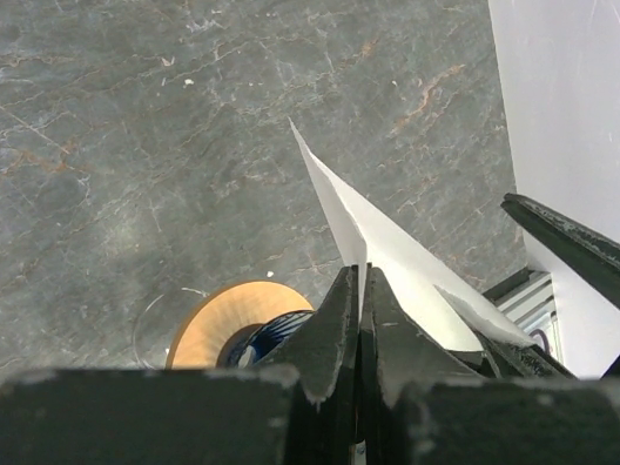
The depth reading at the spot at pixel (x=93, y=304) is 0.444 m.
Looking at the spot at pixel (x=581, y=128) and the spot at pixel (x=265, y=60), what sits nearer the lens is the spot at pixel (x=265, y=60).
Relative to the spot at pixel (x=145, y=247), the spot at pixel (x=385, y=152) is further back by 0.159 m.
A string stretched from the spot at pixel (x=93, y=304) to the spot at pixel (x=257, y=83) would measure 0.257 m.
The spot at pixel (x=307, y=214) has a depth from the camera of 0.560 m.
